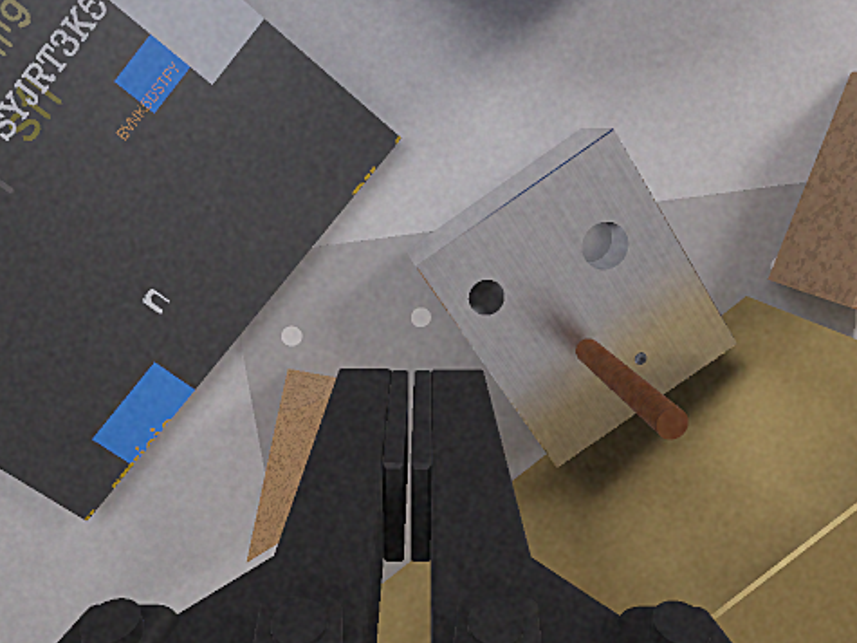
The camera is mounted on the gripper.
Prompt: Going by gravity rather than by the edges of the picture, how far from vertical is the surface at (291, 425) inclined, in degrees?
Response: 34 degrees

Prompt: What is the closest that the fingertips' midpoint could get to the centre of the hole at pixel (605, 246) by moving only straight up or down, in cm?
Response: 7 centimetres

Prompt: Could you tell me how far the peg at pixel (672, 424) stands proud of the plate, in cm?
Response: 6 centimetres

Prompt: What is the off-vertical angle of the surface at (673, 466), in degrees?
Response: 0 degrees

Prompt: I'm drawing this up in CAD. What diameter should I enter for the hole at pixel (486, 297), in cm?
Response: 1 centimetre

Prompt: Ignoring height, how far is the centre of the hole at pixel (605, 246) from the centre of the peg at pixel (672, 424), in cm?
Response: 3 centimetres

